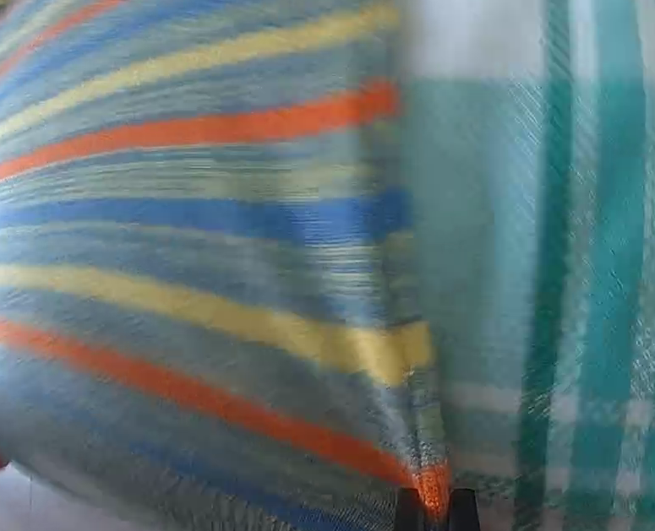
Who is nearer to the camera, the spot at (295,349) or the spot at (242,103)? Answer: The spot at (295,349).
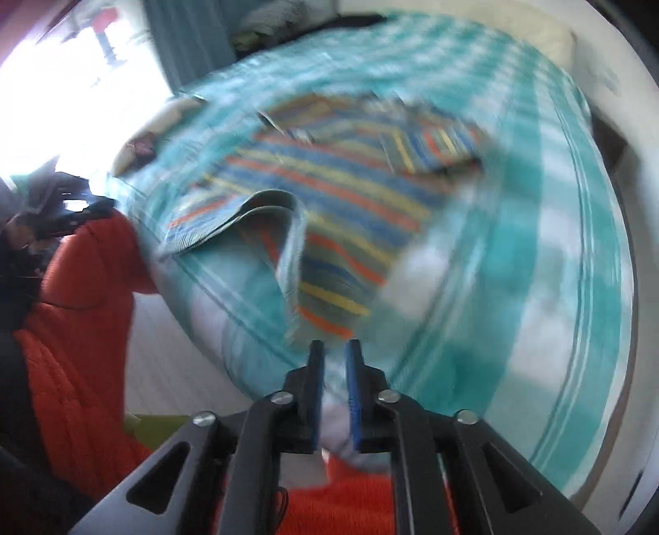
Who is nearer to the camera, the spot at (448,310) or the spot at (516,191)? Answer: The spot at (448,310).
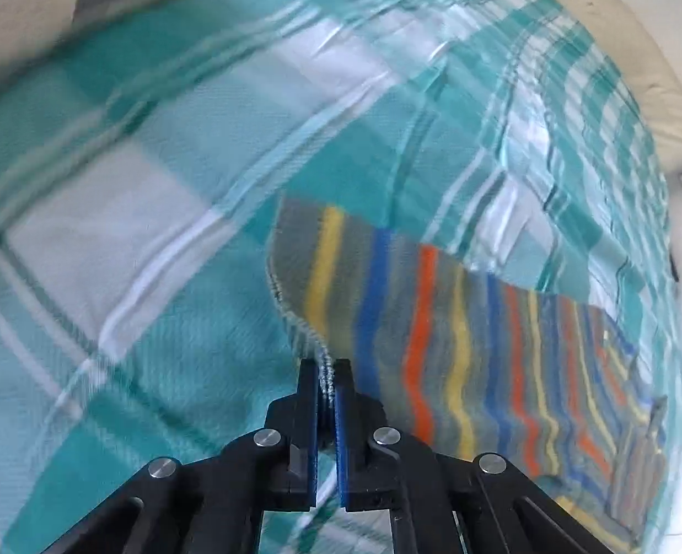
Who is nearer to the camera, the spot at (406,71) or the spot at (322,172)? Answer: The spot at (322,172).
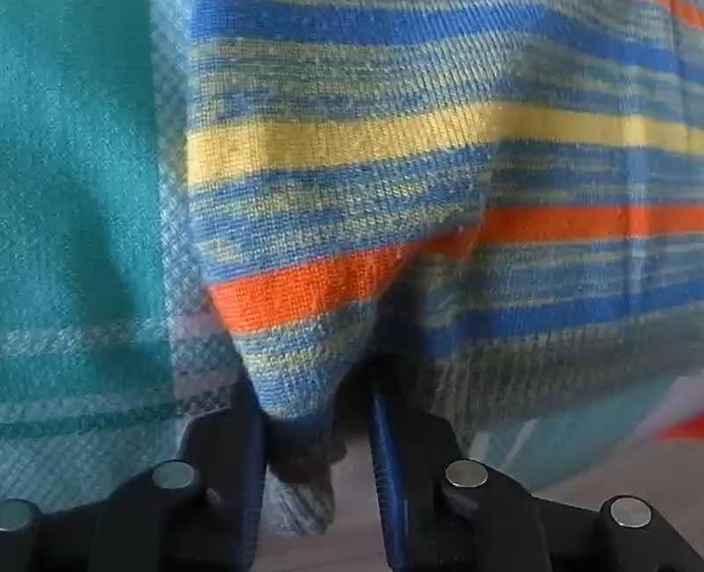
Who is nearer to the camera, the spot at (162,388) or the spot at (578,265)? Answer: The spot at (162,388).
